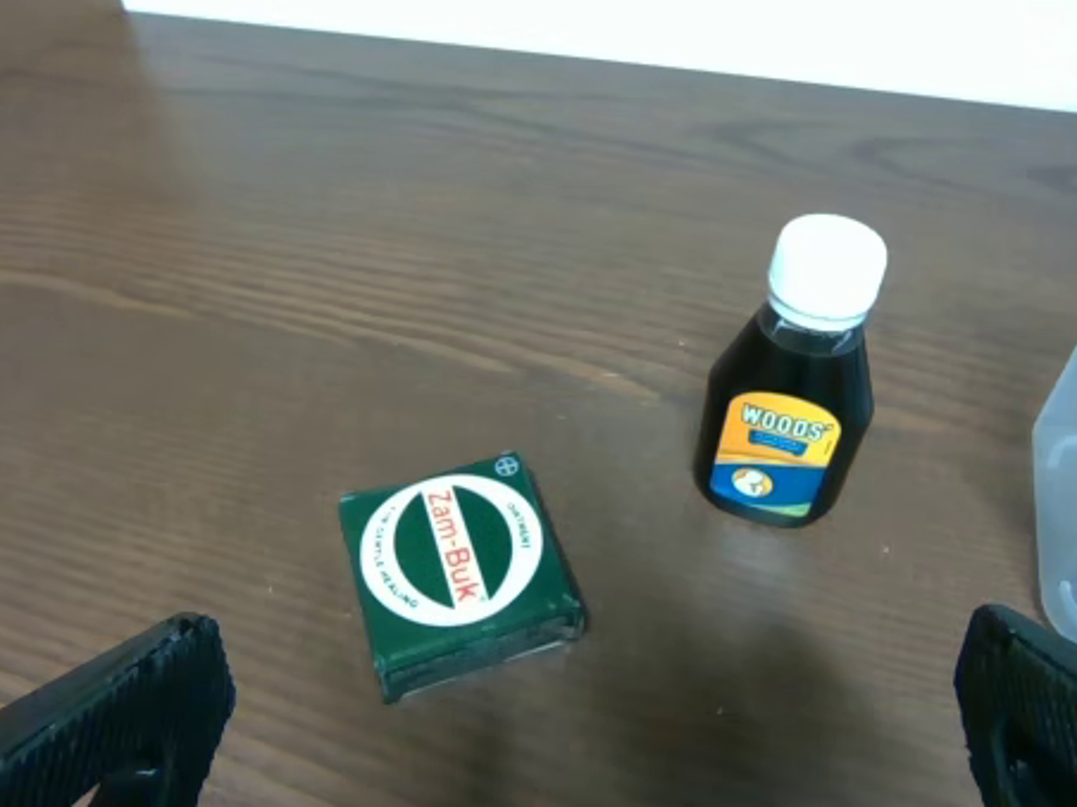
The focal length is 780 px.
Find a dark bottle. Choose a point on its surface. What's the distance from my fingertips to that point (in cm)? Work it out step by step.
Where the fingertips would meet: pixel (566, 654), depth: about 9.5 cm
Dark bottle: pixel (789, 379), depth: about 23.6 cm
Forward = object depth - fingertip depth = 23.6 - 9.5 = 14.1 cm
Right of the fingertips: about 6.6 cm
Down from the fingertips: about -3.4 cm
Total distance = sqrt(forward^2 + right^2 + down^2) = sqrt(14.1^2 + 6.6^2 + (-3.4)^2) = 15.9 cm
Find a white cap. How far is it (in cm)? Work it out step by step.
Position in the image: (832, 251)
Edge pixels: (812, 329), (840, 218)
Size in the image = sqrt((840 - 812)^2 + (329 - 218)^2) = 114 px
Real size: about 3.3 cm
Depth = focal length * real size / size in the image = 780 * 3.3 / 114 = 22.6 cm
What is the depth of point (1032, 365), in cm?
34.6
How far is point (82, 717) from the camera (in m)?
0.07
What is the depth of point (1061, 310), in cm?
37.6
